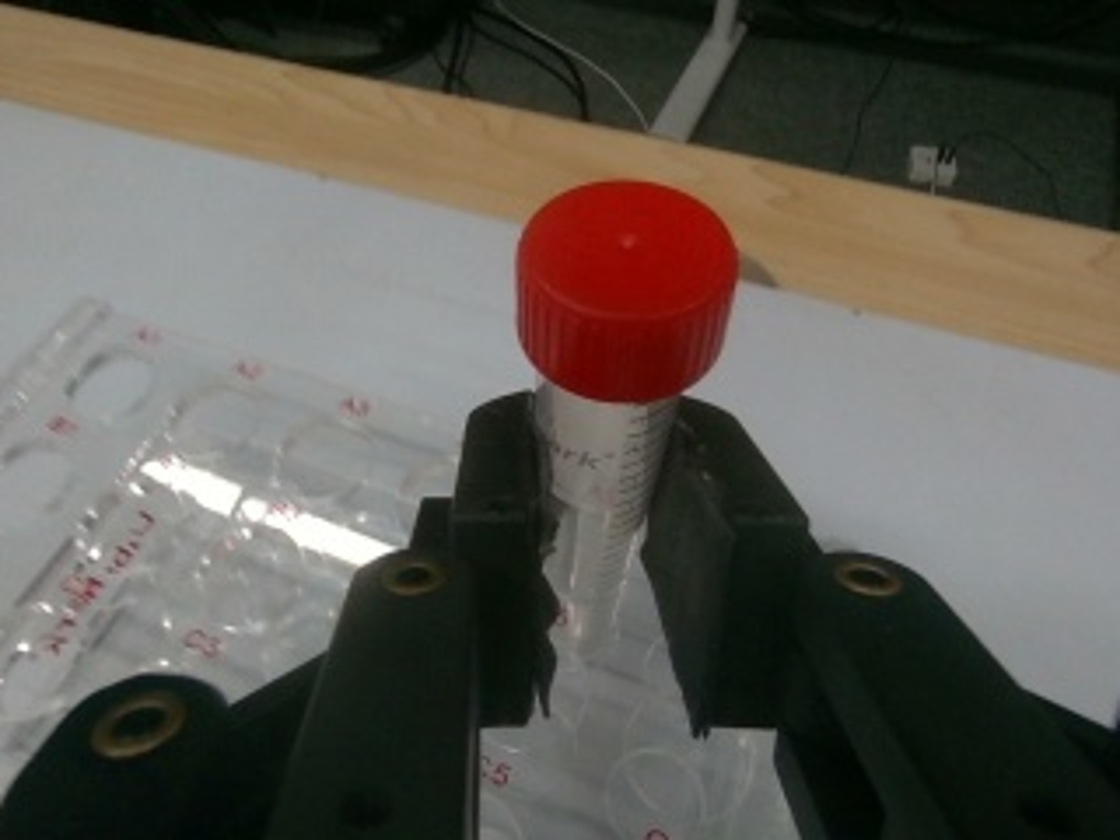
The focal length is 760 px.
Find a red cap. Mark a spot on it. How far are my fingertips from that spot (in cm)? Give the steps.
Where the fingertips would meet: at (580, 463), depth: about 11.2 cm
Red cap: at (628, 253), depth: about 6.1 cm
Forward = object depth - fingertip depth = 6.1 - 11.2 = -5.1 cm
Right of the fingertips: about 0.0 cm
Down from the fingertips: about -2.0 cm
Distance = sqrt(forward^2 + right^2 + down^2) = sqrt((-5.1)^2 + 0.0^2 + (-2.0)^2) = 5.5 cm
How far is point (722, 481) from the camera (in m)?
0.08
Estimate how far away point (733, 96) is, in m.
1.41
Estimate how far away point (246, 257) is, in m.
0.27
